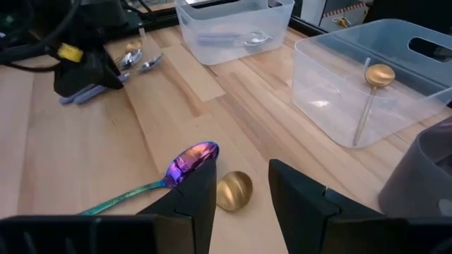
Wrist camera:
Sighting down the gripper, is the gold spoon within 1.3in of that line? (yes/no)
no
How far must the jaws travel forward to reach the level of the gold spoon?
around 3.3in
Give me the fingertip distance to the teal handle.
around 6.7in
